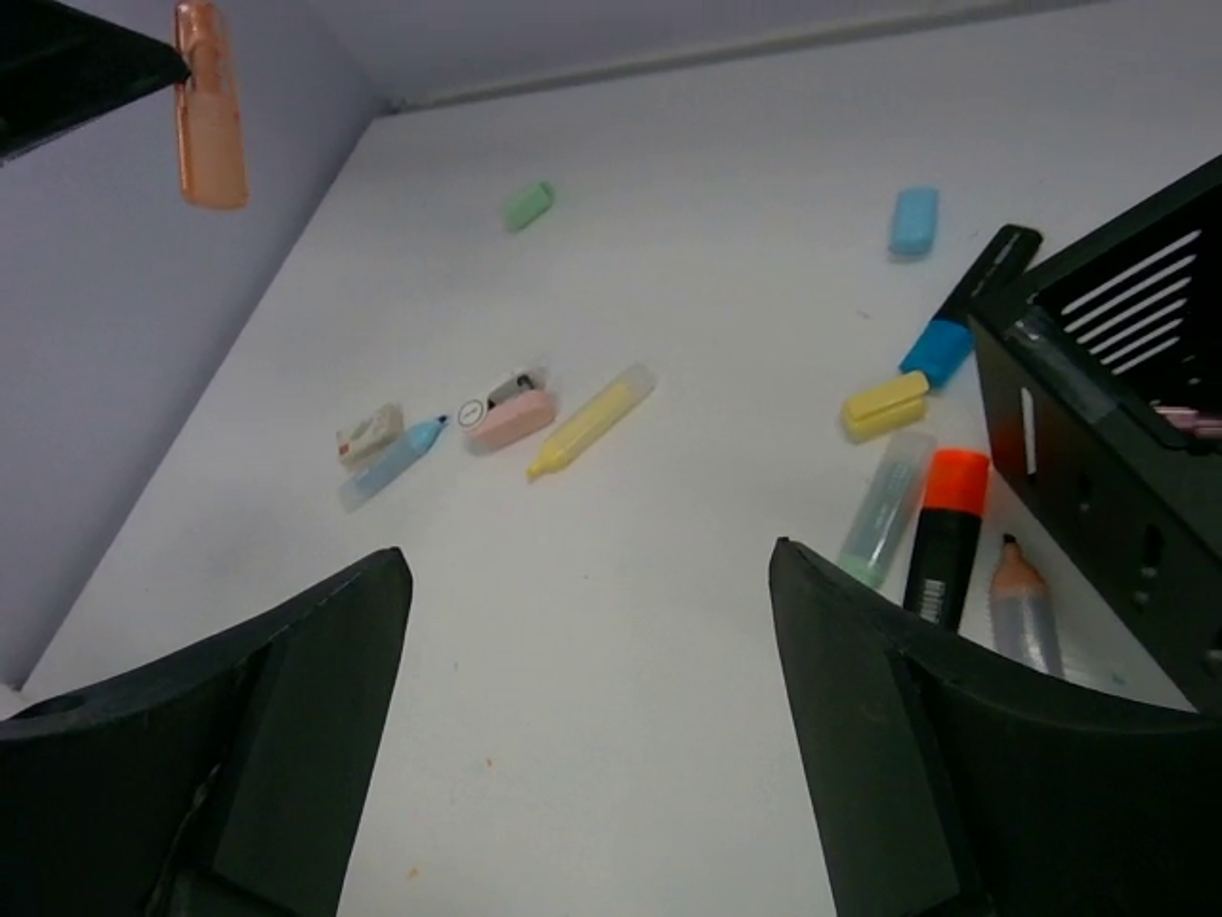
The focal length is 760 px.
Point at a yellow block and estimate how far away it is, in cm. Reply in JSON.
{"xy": [884, 405], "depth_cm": 38.9}
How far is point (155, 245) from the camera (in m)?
0.725
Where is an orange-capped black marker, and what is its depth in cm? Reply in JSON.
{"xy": [946, 535], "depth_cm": 34.7}
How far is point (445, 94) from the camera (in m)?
0.852
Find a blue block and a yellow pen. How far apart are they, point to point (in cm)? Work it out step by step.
Blue block: at (913, 218), depth ≈ 43.3 cm
Yellow pen: at (590, 419), depth ≈ 48.8 cm
Offset across the image ≈ 21.9 cm
Depth offset = 48.8 - 43.3 = 5.5 cm
Straight-line distance = √(offset across the image² + depth offset²) = √(21.9² + 5.5²) = 22.6 cm
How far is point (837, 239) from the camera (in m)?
0.473
